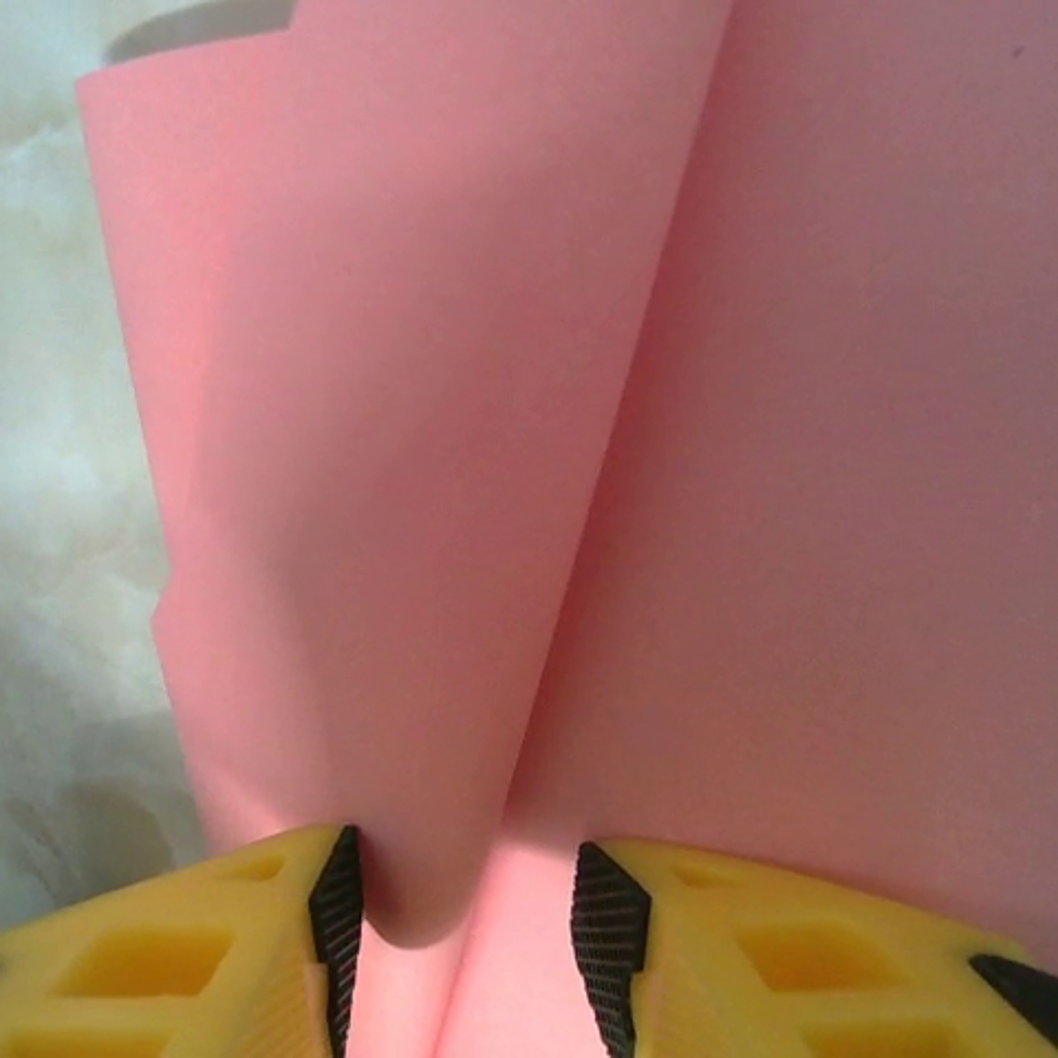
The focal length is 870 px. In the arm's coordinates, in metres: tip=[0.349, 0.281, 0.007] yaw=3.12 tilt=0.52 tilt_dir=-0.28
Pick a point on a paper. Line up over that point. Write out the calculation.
Paper: pixel (865, 640)
Where the gripper would land: (486, 866)
Error right in the picture ≈ 0.033 m
Error up in the picture ≈ 0.034 m
Picture right, in the arm's axes = (cos(yaw), sin(yaw)) = (cos(3.12), sin(3.12)) = (-1.000, 0.022)
Picture up, in the arm's axes = (-sin(yaw), cos(yaw)) = (-0.022, -1.000)
Move = error right × picture right + error up × picture up = 0.033 × (-1.000, 0.022) + 0.034 × (-0.022, -1.000) = (-0.034, -0.033) m
New position = tip + move = (0.349, 0.281) + (-0.034, -0.033) = (0.315, 0.248) m
Distance to move = √((-0.034)² + (-0.033)²) = 0.047 m
Lined up before moving (within 0.02 m)? 0.047 ≥ 0.02, so no
